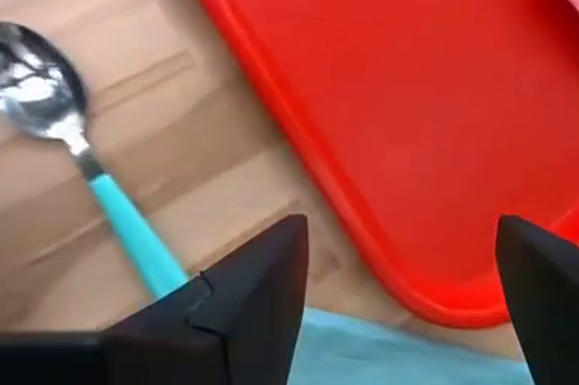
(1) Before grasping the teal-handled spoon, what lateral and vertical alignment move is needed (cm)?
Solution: left by 16.5; up by 1.2
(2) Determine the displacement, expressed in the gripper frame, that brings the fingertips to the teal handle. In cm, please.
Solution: left by 11.0; down by 7.2; forward by 10.4
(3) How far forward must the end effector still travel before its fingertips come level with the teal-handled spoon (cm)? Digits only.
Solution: 12.6
